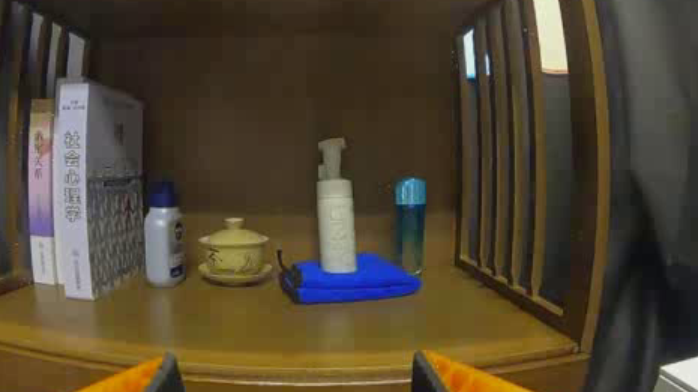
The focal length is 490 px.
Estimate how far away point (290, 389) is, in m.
0.30
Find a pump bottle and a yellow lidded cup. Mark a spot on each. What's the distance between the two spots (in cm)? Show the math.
Pump bottle: at (336, 209), depth ≈ 56.7 cm
Yellow lidded cup: at (234, 251), depth ≈ 52.9 cm
Offset in the image plane ≈ 12.5 cm
Depth offset = 56.7 - 52.9 = 3.8 cm
Straight-line distance = sqrt(offset in the image plane^2 + depth offset^2) = sqrt(12.5^2 + 3.8^2) = 13.1 cm
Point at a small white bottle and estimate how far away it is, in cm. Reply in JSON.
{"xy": [164, 236], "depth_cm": 52.1}
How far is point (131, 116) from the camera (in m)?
0.57
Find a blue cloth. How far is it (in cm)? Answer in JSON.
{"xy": [350, 280], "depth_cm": 48.5}
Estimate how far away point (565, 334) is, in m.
0.32
